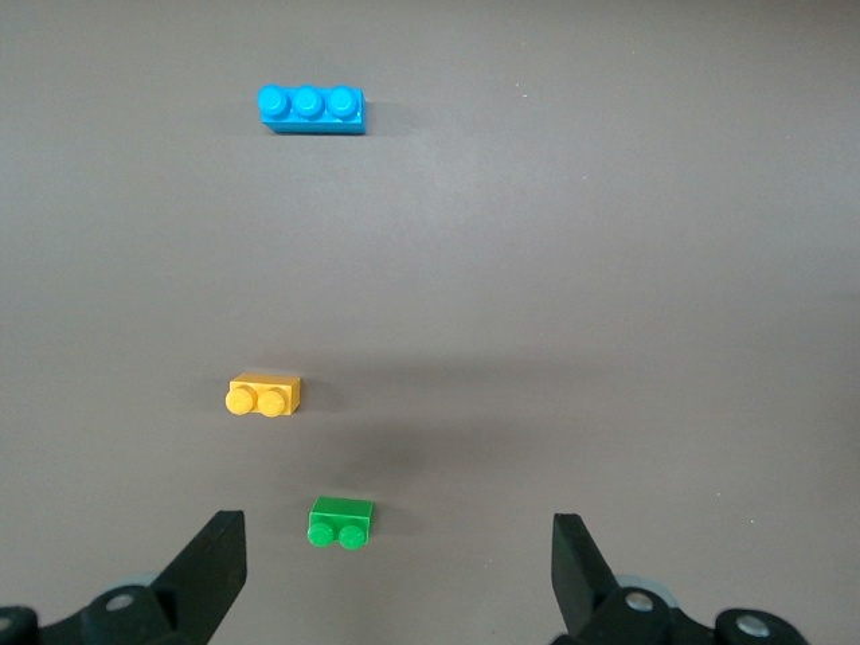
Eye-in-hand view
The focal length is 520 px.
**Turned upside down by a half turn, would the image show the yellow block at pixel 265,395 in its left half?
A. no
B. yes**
A

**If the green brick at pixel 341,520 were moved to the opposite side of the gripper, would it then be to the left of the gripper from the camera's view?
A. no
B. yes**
A

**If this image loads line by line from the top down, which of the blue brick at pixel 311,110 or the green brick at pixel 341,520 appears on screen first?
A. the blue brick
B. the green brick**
A

